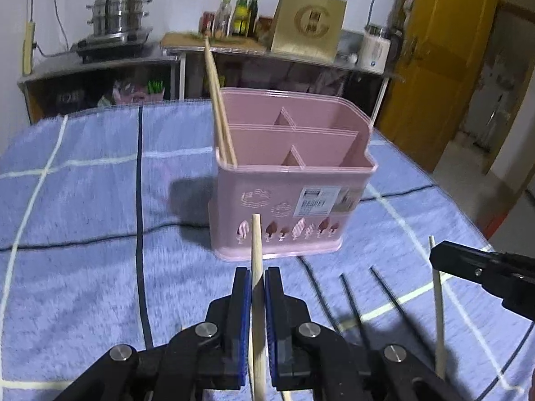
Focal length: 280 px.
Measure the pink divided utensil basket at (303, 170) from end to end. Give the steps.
True size ≈ 17.2 cm
Edges: (287, 255), (300, 93)
Size in the image = √((300 - 287)² + (255 - 93)²) = 163 px
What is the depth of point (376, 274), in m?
0.281
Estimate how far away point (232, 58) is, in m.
1.324
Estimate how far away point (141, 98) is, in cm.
103.6
